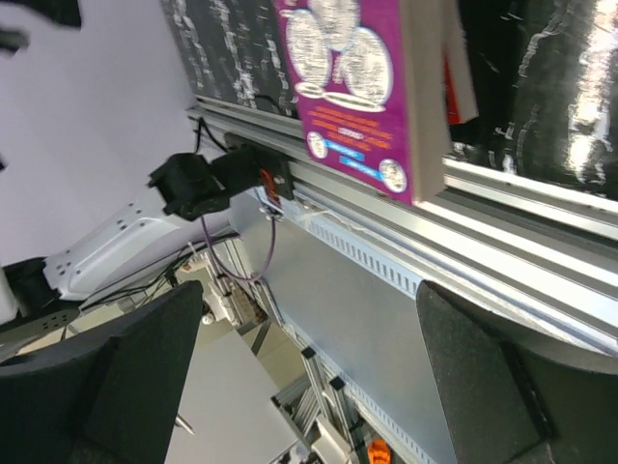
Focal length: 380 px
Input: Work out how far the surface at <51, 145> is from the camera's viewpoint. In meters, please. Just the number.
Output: 0.677
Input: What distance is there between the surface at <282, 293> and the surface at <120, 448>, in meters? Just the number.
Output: 0.762
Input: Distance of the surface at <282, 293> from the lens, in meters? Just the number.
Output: 0.843
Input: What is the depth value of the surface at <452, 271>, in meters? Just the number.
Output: 0.331
